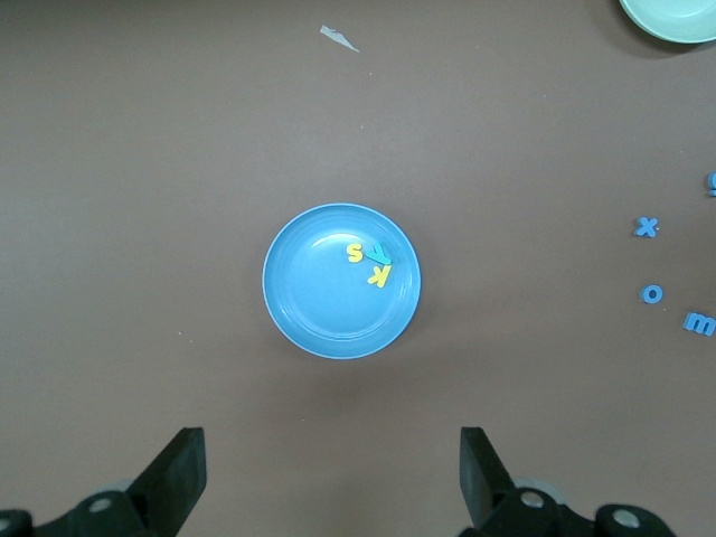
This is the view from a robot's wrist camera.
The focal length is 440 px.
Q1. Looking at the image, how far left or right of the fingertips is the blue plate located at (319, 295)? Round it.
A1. From here, 4 cm to the left.

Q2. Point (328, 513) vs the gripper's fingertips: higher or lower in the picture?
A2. In the picture, point (328, 513) appears lower than the gripper's fingertips.

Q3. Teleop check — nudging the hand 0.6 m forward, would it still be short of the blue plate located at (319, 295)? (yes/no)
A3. no

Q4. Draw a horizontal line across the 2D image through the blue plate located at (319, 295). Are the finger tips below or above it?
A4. The finger tips appear below the blue plate located at (319, 295) in the 2D image.

